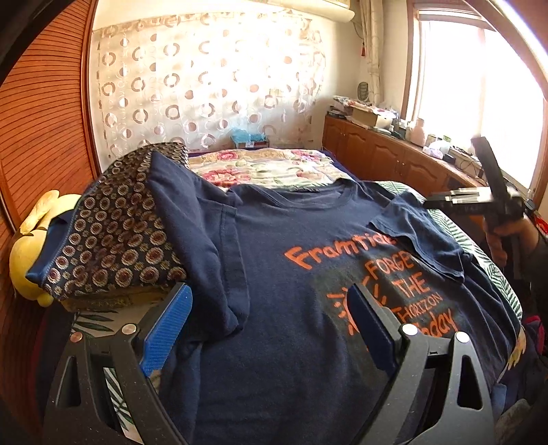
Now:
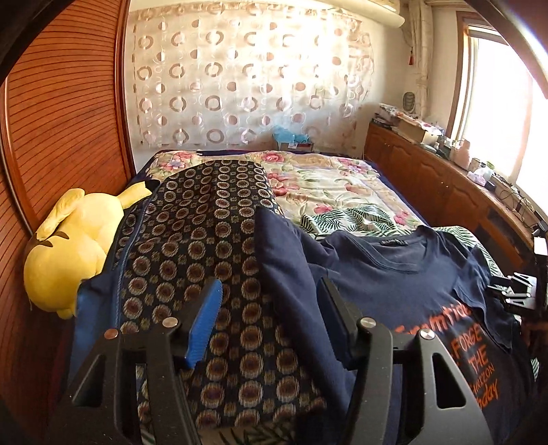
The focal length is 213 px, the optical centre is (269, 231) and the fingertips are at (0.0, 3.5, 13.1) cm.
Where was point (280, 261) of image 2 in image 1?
[160, 178]
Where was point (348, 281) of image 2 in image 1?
[246, 215]
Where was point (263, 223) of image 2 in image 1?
[155, 162]
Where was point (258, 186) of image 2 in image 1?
[174, 156]
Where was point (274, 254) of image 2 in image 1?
[157, 174]
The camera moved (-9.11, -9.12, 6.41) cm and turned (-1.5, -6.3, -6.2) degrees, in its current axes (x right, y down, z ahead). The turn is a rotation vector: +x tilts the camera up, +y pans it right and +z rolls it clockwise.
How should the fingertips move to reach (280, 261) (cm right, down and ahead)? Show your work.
In image 1: (160, 178)
Lens distortion: too large to triangulate
Depth by eye ≈ 14.1 cm
Right of the camera = (x - centre x) · depth / focal length = (280 - 269) · 14.1 / 213 = 0.7 cm
Down from the camera = (y - centre y) · depth / focal length = (261 - 231) · 14.1 / 213 = 2.0 cm
Offset = (right, down, depth) - fingertips = (0.7, 2.0, 14.1) - (0.0, 3.5, 13.1) = (0.7, -1.5, 1.0) cm
Between the fingers? maybe
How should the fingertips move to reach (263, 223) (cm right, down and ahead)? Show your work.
In image 1: (155, 162)
Lens distortion: too large to triangulate
Depth by eye ≈ 14.9 cm
Right of the camera = (x - centre x) · depth / focal length = (263 - 269) · 14.9 / 213 = -0.4 cm
Down from the camera = (y - centre y) · depth / focal length = (223 - 231) · 14.9 / 213 = -0.6 cm
Offset = (right, down, depth) - fingertips = (-0.4, -0.6, 14.9) - (0.0, 3.5, 13.1) = (-0.4, -4.1, 1.8) cm
Between the fingers? no
